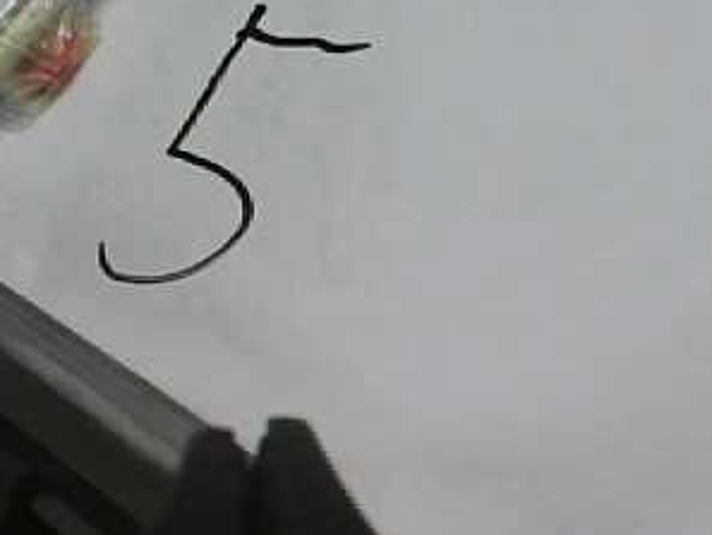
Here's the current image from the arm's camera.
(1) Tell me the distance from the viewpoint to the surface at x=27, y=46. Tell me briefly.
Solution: 0.416 m.
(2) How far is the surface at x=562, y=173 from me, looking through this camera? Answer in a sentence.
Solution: It's about 0.330 m away.
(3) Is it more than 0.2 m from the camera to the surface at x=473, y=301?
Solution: yes
